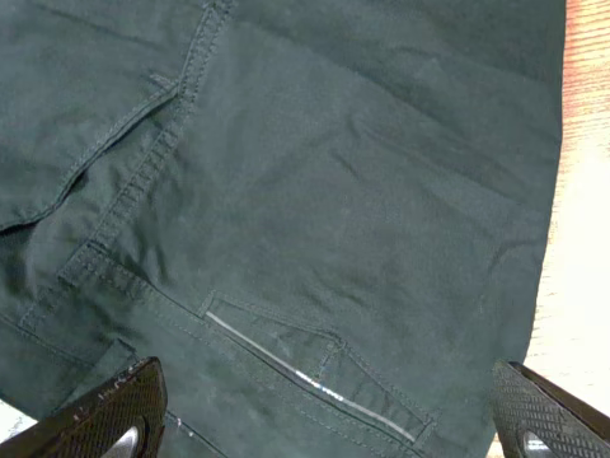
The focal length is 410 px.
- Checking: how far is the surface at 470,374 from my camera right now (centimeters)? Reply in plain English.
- Approximately 21.7 centimeters.
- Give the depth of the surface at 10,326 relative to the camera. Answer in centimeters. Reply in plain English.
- The depth is 27.0 centimeters.
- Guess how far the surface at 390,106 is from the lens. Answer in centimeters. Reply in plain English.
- Close to 23.6 centimeters.
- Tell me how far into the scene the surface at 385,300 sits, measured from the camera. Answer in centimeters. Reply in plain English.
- Roughly 22.9 centimeters from the viewpoint.
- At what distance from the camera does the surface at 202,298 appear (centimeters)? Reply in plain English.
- About 24.9 centimeters.
